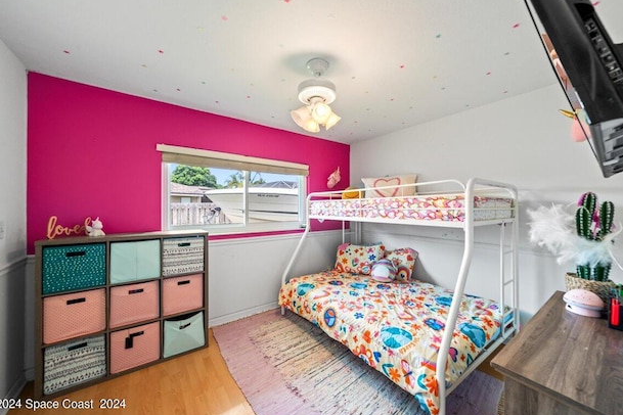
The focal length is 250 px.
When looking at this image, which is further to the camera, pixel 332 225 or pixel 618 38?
pixel 332 225

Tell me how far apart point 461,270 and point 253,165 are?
2.21 metres

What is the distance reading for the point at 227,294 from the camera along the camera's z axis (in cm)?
261

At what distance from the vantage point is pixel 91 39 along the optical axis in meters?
1.42

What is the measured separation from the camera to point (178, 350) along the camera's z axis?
6.72 ft

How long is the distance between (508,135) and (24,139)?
3.79m

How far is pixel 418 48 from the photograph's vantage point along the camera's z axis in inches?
58.4

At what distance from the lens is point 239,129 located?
270 cm

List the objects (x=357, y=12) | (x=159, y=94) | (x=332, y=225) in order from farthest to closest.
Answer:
(x=332, y=225) → (x=159, y=94) → (x=357, y=12)

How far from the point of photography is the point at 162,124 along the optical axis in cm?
226

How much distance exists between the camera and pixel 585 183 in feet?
6.02

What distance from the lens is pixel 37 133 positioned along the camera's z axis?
1.76 meters

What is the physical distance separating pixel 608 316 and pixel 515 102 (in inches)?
68.9

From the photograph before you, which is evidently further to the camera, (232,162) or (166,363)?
(232,162)

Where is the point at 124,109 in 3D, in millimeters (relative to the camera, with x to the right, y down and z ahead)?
(-1598, -837, 2086)

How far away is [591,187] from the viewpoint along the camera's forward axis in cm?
181

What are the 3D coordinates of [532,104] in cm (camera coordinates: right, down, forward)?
(184, -86, 204)

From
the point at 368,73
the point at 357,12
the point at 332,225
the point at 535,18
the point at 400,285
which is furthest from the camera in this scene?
the point at 332,225

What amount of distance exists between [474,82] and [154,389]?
3.21m

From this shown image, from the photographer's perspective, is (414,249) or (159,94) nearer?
(159,94)

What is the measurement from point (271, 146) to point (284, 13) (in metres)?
1.77

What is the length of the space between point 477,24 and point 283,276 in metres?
2.63

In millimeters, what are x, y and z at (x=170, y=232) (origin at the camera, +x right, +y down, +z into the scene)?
(-1205, 211, 2100)
